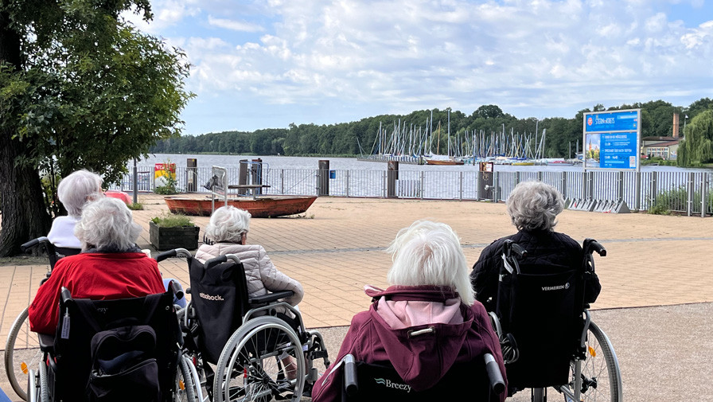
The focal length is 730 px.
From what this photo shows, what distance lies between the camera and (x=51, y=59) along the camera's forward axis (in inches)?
428

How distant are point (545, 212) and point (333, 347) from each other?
2511mm

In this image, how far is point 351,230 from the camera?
615 inches

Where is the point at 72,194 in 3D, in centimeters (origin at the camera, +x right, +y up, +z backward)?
(-171, 4, -438)

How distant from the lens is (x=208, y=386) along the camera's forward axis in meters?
4.32

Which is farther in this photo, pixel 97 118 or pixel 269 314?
pixel 97 118

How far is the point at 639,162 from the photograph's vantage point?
22938 millimetres

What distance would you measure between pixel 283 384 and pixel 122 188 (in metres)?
31.7

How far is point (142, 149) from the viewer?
1090cm

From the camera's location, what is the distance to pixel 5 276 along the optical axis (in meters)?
8.84

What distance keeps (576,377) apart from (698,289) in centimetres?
566

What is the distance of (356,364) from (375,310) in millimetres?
186

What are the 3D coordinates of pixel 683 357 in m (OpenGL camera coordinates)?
(2.51, -1.20, -5.60)

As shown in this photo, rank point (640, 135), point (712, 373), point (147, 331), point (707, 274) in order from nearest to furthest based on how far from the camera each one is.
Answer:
point (147, 331) < point (712, 373) < point (707, 274) < point (640, 135)

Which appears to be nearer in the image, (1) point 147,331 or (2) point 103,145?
(1) point 147,331

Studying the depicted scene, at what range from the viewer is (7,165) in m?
10.6

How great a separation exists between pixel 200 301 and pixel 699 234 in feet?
47.4

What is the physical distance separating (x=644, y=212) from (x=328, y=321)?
18.7m

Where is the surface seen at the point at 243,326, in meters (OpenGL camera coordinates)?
(-0.60, -0.67, -3.91)

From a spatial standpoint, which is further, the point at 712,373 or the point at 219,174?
the point at 219,174

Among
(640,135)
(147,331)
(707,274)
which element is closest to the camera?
(147,331)

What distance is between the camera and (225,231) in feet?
14.0

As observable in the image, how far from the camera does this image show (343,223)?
57.3 feet
